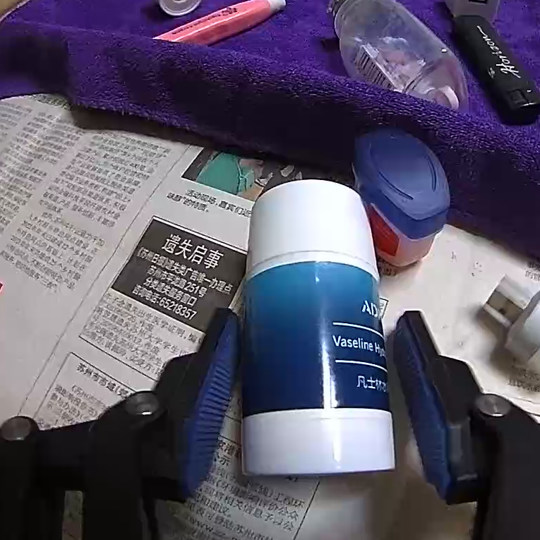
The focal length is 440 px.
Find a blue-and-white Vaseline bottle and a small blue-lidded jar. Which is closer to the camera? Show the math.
Blue-and-white Vaseline bottle: pixel (316, 332), depth ≈ 9.6 cm
Small blue-lidded jar: pixel (401, 198), depth ≈ 11.7 cm
Depths: 9.6 < 11.7
Answer: blue-and-white Vaseline bottle
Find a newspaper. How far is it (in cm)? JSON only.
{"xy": [62, 169], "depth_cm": 16.6}
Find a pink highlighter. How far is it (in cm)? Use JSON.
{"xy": [224, 21], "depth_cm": 20.9}
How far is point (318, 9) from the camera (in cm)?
23.4
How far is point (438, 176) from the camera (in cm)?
12.2
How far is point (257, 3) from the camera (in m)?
0.219
